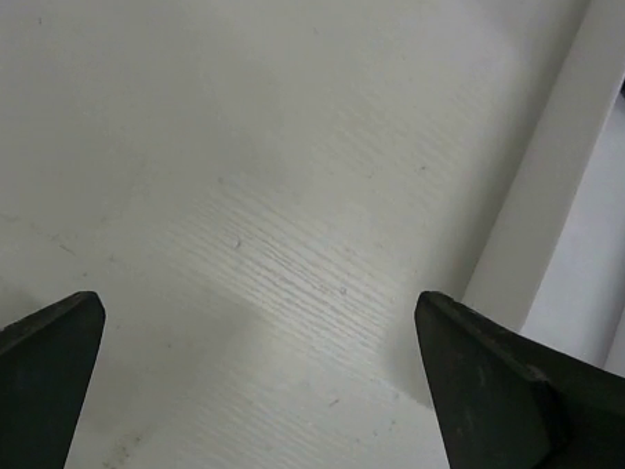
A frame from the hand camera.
Prompt: Estimate how far the white divided tray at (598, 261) sits to the left or right of the gripper tips. A rough figure will do. Reply in plain English.
Response: Should be 7 in to the right.

Prompt: Tell me how far into the scene the white divided tray sits, measured from the camera. A rough figure will do. Reply in plain English.
Response: It's roughly 11 in from the lens.

